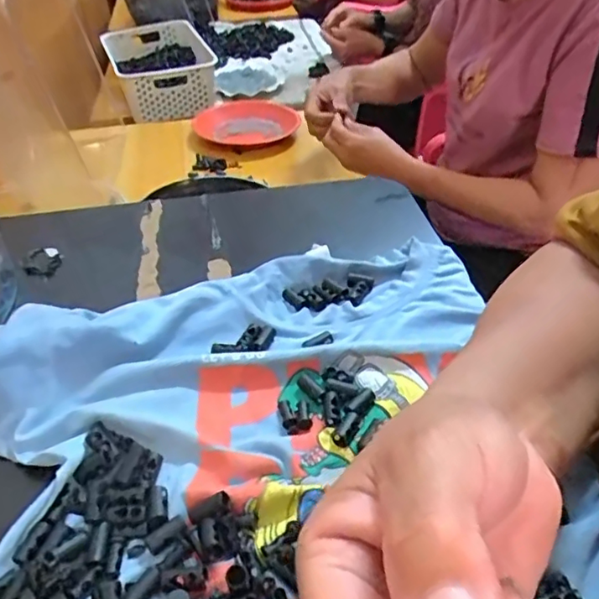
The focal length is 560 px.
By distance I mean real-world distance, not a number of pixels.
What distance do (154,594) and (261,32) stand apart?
165.5 cm

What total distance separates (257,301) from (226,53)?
129.8 centimetres

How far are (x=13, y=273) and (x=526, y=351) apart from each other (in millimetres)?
339

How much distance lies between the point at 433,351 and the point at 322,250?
109 millimetres

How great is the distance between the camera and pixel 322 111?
2.941ft

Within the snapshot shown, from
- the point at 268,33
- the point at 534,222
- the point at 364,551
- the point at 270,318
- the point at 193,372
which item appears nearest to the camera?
the point at 364,551

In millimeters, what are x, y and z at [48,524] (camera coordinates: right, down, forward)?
(-113, 101, 253)

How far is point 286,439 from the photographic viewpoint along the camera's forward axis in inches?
11.44

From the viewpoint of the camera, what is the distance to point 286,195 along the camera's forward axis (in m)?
0.482

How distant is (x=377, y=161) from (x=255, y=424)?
61.4cm

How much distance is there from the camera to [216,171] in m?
0.935

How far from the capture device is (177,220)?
45.8 centimetres

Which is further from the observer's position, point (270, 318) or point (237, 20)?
point (237, 20)

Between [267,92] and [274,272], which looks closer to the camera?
[274,272]

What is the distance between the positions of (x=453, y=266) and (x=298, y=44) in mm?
1404

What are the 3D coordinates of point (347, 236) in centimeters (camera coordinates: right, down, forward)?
(4.0, -5.2, 46.7)

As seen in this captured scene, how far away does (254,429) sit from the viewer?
0.299 metres

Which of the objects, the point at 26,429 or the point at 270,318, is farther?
the point at 270,318

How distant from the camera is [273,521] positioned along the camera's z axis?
10.16 inches

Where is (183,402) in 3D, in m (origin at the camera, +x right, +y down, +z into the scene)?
(-0.064, 0.057, 0.312)

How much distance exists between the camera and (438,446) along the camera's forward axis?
0.151 metres

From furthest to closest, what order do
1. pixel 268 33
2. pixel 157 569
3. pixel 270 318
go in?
pixel 268 33, pixel 270 318, pixel 157 569

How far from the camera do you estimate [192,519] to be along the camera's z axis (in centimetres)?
25.2
